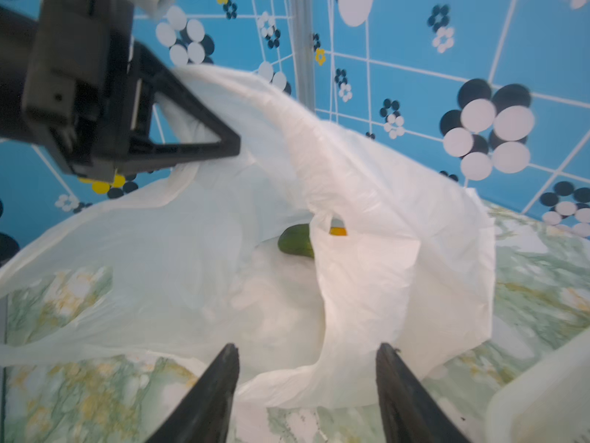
which farther pixel x=256, y=47 or pixel x=163, y=377: Pixel x=256, y=47
pixel x=80, y=364 camera distance: 32.2 centimetres
closest between pixel x=23, y=239 and pixel x=457, y=406: Pixel x=457, y=406
front-most of pixel x=261, y=88, pixel x=368, y=22: Pixel x=261, y=88
